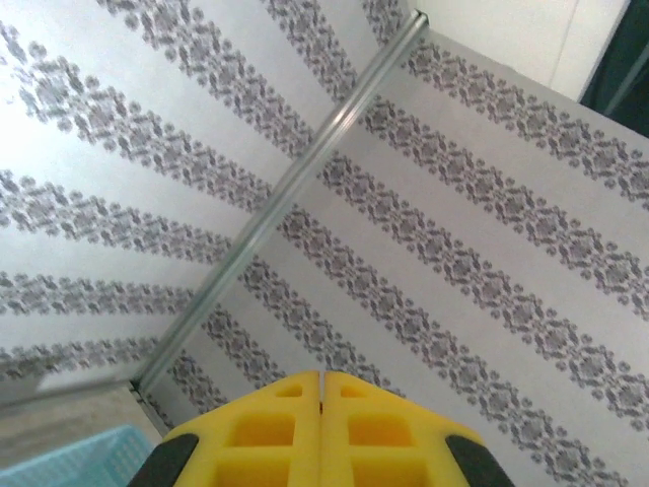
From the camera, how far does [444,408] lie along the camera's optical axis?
66.6 centimetres

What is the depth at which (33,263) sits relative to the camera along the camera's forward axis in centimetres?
51.4

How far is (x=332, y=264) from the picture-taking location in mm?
772

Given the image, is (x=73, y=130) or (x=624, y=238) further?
(x=624, y=238)

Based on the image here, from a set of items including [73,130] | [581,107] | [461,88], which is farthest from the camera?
[461,88]

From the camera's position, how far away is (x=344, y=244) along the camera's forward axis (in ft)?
2.52

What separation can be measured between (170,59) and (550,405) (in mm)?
726

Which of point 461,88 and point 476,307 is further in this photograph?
point 461,88

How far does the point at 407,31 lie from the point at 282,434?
82.8 centimetres

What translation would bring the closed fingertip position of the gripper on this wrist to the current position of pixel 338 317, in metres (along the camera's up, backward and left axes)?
(-0.098, -0.660, -0.038)

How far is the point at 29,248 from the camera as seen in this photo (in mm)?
498

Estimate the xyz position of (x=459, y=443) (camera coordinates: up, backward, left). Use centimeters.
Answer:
(-3.1, -6.2, -2.2)

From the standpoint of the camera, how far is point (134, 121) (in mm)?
493

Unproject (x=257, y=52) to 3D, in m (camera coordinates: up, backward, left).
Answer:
(0.275, -0.562, 0.086)

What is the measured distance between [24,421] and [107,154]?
44.9 cm

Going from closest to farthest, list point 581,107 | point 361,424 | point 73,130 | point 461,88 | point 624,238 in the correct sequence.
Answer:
1. point 361,424
2. point 73,130
3. point 624,238
4. point 581,107
5. point 461,88

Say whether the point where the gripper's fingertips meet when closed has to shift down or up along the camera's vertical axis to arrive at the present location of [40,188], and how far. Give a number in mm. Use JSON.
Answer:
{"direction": "up", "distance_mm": 103}

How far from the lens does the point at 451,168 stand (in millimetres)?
708

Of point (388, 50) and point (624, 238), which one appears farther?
point (388, 50)

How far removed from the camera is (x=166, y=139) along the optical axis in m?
0.55

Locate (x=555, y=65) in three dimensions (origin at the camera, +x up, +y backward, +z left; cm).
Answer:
(96.0, -208.9, -125.8)

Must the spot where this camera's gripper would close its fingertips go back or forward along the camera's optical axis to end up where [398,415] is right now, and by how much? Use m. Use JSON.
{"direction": "back", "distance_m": 0.023}

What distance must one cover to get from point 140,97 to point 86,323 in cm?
39.3

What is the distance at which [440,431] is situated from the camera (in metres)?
0.07

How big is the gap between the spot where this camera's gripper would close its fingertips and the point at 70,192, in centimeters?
51.2

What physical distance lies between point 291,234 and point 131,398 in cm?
46.1

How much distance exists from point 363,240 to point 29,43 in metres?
0.55
